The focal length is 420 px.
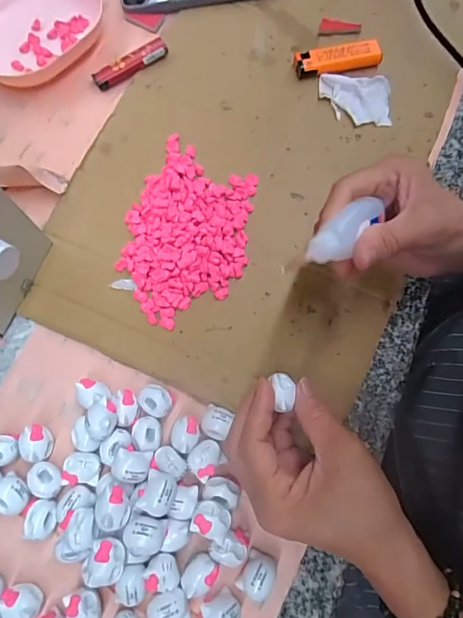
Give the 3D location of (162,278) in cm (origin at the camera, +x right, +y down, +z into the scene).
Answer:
(-5.5, -2.4, 33.0)

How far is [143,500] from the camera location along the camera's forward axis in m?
0.265

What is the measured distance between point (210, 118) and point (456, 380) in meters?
0.308

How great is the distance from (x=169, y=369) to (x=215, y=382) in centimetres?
3.6

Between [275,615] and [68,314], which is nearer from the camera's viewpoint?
[275,615]

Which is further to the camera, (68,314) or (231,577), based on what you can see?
(68,314)

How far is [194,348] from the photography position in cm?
32.2

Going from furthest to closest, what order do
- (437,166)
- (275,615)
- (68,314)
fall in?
(437,166), (68,314), (275,615)

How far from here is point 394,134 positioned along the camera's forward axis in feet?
1.262

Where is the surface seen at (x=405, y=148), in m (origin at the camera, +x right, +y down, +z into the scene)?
(0.157, -0.145, 0.378)

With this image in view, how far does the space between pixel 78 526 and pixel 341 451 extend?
6.67 inches

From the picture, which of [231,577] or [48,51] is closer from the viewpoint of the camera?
[231,577]

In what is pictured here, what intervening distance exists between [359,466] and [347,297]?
13.9cm

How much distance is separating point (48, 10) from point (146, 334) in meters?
0.350

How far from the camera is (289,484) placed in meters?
0.243

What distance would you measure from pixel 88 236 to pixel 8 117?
0.155m

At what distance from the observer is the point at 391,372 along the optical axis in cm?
32.6

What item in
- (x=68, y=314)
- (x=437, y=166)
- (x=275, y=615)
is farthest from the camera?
(x=437, y=166)

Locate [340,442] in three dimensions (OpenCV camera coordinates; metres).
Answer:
(0.065, 0.079, 0.248)

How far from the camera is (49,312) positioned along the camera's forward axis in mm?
330

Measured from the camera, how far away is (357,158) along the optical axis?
1.233 ft

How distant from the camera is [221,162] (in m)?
0.371

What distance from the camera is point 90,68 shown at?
0.403 metres
